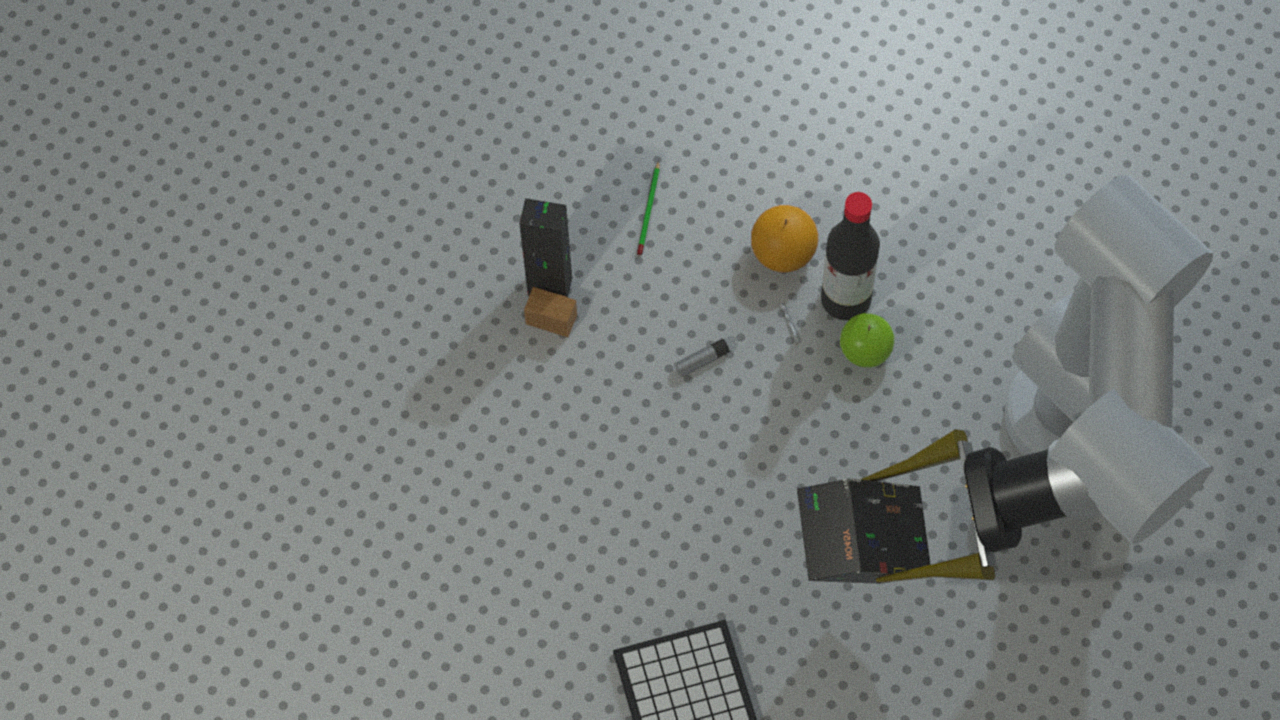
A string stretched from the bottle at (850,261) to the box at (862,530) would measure 0.38 meters.
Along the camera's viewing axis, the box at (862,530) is 2.65 meters out.
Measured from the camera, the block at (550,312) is 2.99 meters away.
